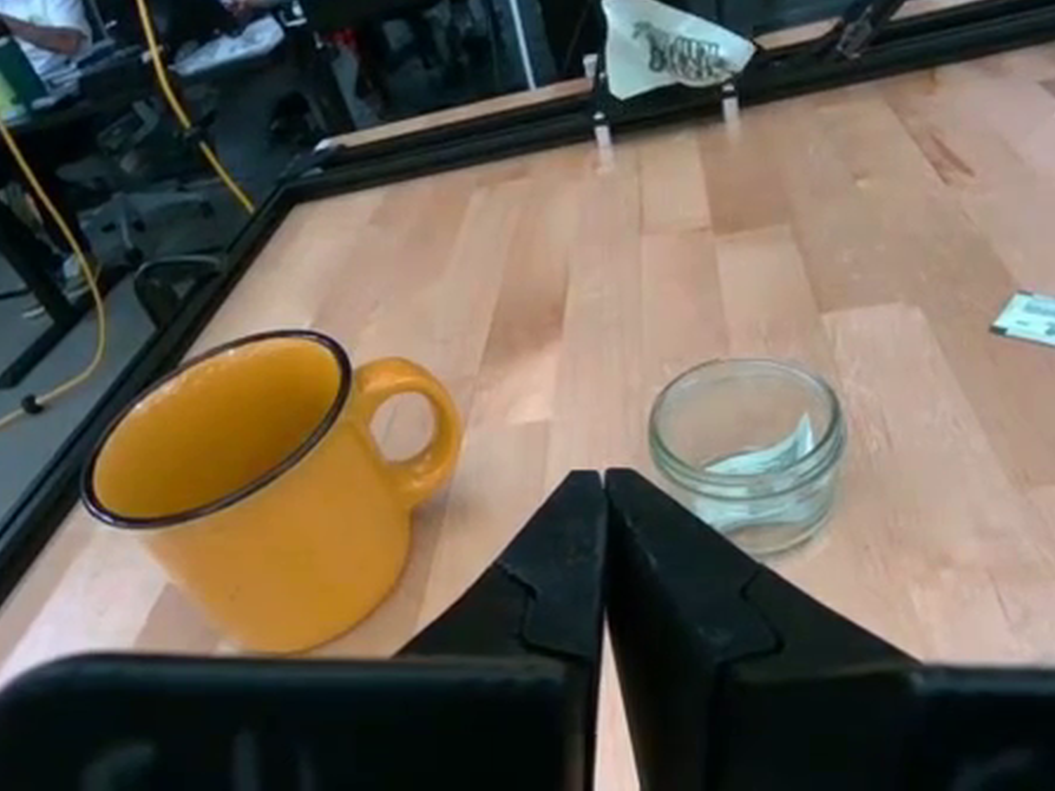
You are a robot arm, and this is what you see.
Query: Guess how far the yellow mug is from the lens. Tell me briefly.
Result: The yellow mug sits about 0.350 metres away.
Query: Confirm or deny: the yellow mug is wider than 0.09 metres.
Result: Yep.
